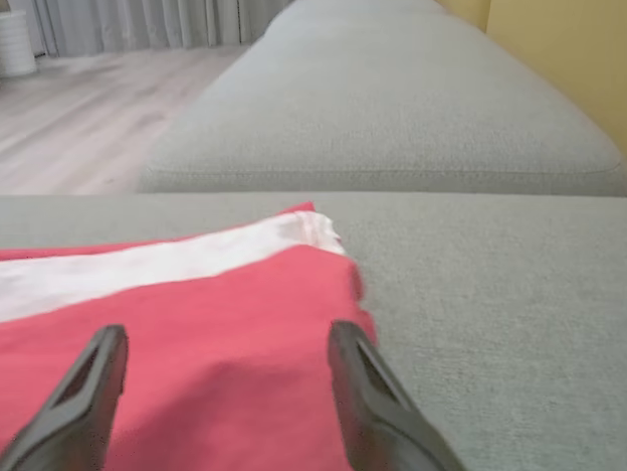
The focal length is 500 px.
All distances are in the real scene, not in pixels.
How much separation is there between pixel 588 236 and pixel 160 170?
0.42 metres

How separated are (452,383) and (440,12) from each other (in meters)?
1.51

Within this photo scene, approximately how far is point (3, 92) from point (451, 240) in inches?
119.75

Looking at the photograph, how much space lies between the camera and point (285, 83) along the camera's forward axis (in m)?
0.75

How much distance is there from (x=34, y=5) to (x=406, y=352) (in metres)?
4.24

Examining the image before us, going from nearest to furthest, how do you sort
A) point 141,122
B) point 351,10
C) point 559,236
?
point 559,236 < point 351,10 < point 141,122

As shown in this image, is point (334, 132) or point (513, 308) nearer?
point (513, 308)

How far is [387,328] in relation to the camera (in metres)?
0.23

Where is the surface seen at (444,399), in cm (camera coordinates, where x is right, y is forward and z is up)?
(5.0, 19.7, -6.3)

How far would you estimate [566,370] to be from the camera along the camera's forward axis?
21.5 cm

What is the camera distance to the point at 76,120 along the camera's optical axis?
2028mm

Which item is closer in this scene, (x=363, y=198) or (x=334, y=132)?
(x=363, y=198)

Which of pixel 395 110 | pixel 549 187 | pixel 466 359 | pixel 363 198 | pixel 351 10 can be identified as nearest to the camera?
pixel 466 359

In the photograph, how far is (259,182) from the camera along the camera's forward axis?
55.5 cm

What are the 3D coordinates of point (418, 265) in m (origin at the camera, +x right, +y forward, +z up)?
(0.056, 0.285, -0.017)

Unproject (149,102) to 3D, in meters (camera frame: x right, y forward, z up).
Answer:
(-0.746, 2.247, 0.609)

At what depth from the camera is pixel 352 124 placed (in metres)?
0.60

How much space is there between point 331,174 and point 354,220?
0.717 ft

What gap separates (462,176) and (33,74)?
324.9 centimetres

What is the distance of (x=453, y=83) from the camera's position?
28.73 inches

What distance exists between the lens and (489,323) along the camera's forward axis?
240 mm

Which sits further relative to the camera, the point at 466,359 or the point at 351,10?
the point at 351,10

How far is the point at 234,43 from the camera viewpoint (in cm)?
355.3
